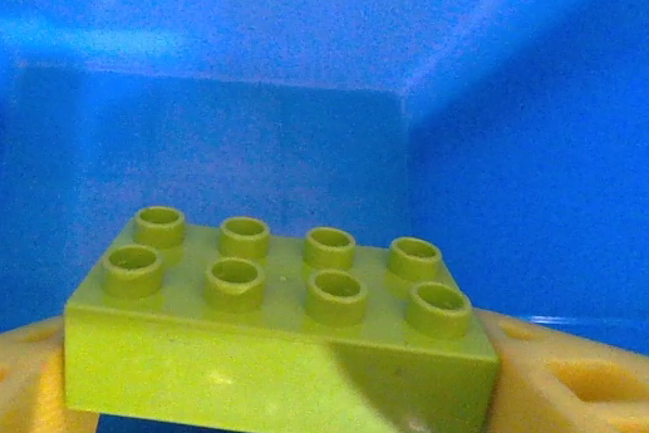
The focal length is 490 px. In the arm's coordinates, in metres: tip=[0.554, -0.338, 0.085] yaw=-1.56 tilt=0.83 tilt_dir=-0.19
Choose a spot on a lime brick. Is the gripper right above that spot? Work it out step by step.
Lime brick: at (235, 326)
Where the gripper would land: (275, 338)
Gap right in the image ~ -0.011 m
Gap up in the image ~ 0.002 m
Image right, in the arm's axes = (cos(yaw), sin(yaw)) = (cos(-1.56), sin(-1.56)) = (0.011, -1.000)
Image up, in the arm's axes = (-sin(yaw), cos(yaw)) = (1.000, 0.011)
Move = gap right * image right + gap up * image up = -0.011 * (0.011, -1.000) + 0.002 * (1.000, 0.011) = (0.002, 0.011) m
Target = tip + move = (0.554, -0.338) + (0.002, 0.011) = (0.556, -0.327) m
Length of the move = sqrt(0.002**2 + 0.011**2) = 0.011 m
Lined up (within 0.02 m)? 0.011 < 0.02, so yes
